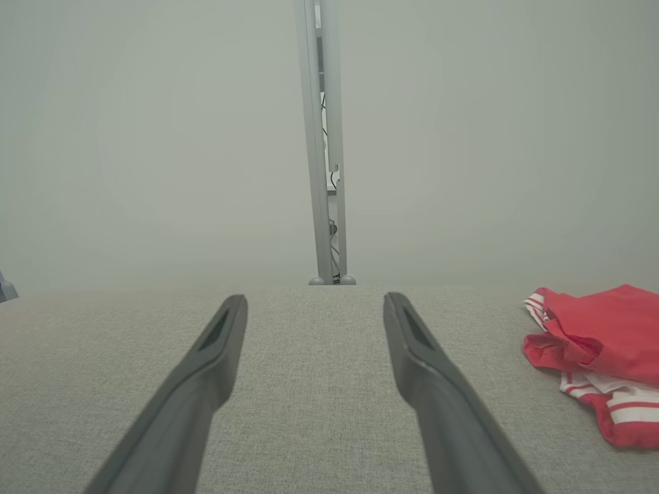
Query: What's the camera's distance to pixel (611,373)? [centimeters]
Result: Looks like 24.0 centimeters.
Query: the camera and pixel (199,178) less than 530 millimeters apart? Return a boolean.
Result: False
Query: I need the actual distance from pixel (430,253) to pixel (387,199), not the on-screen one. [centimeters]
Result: ~15.7 centimeters
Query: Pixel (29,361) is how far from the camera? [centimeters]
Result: Its depth is about 33.3 centimeters.
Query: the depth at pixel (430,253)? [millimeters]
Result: 776 millimeters, roughly.
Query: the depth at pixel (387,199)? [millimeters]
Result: I'd estimate 748 millimeters.
